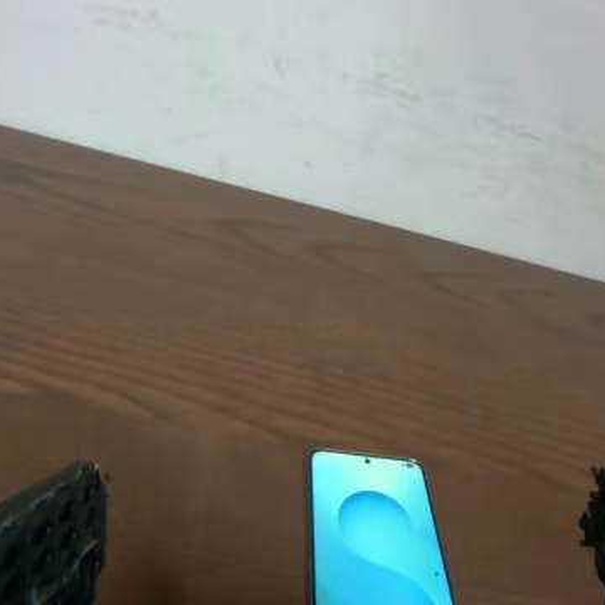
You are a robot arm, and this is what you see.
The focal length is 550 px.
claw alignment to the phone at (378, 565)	right 2 cm, then down 15 cm
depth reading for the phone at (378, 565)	26 cm
